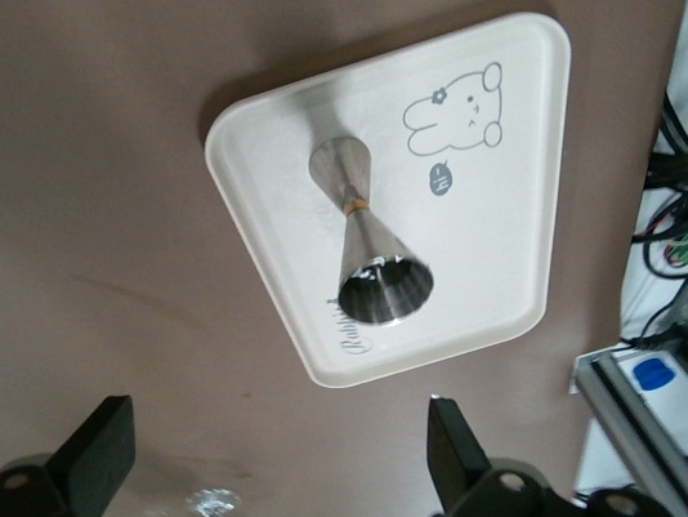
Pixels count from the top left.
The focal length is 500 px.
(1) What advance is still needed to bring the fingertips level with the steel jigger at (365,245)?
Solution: roughly 75 mm
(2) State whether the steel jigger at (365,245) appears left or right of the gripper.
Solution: right
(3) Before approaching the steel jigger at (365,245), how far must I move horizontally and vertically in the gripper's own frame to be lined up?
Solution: right 35 mm, up 53 mm
